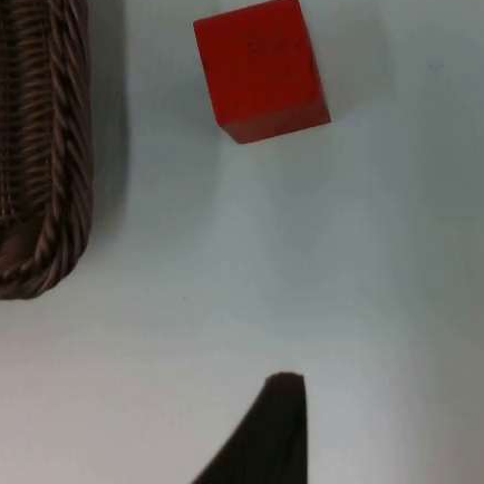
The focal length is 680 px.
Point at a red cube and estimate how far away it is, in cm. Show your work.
Position in the image: (260, 66)
Endpoints: (244, 8), (277, 135)
Apparent size = sqrt((277 - 244)**2 + (135 - 8)**2) = 131 px
Real size ~ 6.2 cm
Distance from the camera = focal length * real size / apparent size = 680 * 6.2 / 131 = 32.2 cm
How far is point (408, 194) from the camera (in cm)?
34.1
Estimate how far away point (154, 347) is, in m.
0.343
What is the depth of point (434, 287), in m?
0.336
